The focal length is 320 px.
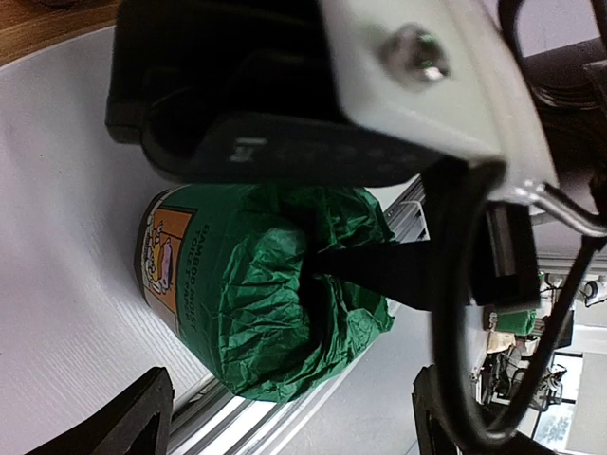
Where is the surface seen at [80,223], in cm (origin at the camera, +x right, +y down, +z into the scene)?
(-13.2, 0.1, 16.9)

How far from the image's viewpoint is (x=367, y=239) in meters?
0.13

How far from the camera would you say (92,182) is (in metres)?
0.17

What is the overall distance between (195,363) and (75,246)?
0.398ft

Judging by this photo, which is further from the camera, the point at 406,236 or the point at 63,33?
the point at 406,236

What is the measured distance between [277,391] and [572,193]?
0.13m

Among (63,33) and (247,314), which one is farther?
(63,33)

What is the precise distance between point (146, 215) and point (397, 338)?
0.34m

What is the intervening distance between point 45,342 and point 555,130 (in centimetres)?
26.1

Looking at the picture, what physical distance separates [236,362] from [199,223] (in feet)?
0.19

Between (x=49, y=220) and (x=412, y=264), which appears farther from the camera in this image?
(x=49, y=220)

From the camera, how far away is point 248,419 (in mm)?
235

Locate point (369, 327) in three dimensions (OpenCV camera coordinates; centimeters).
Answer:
(3.4, 4.8, 13.9)

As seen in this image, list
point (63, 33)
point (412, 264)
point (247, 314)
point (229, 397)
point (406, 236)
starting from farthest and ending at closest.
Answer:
point (406, 236) > point (229, 397) > point (63, 33) > point (247, 314) > point (412, 264)

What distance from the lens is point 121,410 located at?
0.208 feet

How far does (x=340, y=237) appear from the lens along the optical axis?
0.13 m

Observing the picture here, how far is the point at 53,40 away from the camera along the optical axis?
5.60 inches

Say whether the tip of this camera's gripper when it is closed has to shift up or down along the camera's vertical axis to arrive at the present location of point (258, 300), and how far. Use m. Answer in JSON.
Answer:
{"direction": "up", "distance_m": 0.024}

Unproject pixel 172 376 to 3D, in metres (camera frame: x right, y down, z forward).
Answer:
(-0.089, 0.113, 0.206)

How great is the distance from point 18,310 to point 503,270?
23.4 cm

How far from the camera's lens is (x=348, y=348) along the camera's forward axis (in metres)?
0.13

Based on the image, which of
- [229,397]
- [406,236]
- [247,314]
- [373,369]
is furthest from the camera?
[406,236]

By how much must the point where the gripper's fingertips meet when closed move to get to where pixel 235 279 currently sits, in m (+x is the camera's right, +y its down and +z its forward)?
(-0.021, -0.033, 0.020)

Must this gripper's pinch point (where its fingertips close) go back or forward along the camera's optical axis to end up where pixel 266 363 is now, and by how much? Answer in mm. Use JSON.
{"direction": "forward", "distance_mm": 25}

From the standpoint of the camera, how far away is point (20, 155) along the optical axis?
0.14 metres

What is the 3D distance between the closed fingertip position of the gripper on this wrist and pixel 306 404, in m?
0.22

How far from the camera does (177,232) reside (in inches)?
5.53
